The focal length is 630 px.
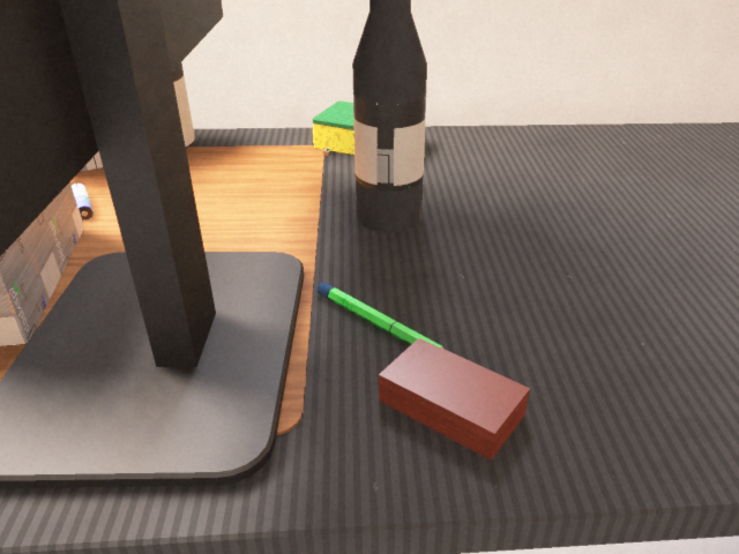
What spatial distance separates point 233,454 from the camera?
0.340 meters

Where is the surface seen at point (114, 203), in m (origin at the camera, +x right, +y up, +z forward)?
(-0.131, 0.038, 0.336)

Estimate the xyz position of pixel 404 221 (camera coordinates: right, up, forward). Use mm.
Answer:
(31, 49, 555)

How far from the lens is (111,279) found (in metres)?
0.479

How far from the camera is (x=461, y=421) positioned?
34.9 centimetres

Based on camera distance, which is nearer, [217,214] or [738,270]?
[738,270]

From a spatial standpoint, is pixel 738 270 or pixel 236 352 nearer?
pixel 236 352

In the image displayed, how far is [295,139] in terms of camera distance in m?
0.740

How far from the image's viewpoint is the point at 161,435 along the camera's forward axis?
352 millimetres

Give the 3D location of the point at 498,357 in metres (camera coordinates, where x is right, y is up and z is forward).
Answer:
(0.086, -0.053, 0.419)

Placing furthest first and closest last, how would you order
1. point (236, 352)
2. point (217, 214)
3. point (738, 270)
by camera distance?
point (217, 214) → point (738, 270) → point (236, 352)

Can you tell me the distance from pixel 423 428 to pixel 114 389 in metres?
0.183

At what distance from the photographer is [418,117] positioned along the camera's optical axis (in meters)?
0.510

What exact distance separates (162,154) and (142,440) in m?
0.154

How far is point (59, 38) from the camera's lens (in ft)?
0.934

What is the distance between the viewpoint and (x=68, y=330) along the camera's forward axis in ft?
1.411

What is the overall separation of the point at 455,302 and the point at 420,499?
175mm

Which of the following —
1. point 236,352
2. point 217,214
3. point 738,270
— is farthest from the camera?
point 217,214

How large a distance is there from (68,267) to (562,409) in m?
0.388

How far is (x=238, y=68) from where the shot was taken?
926mm

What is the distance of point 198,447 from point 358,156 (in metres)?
0.283

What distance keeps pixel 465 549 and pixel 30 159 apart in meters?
0.273
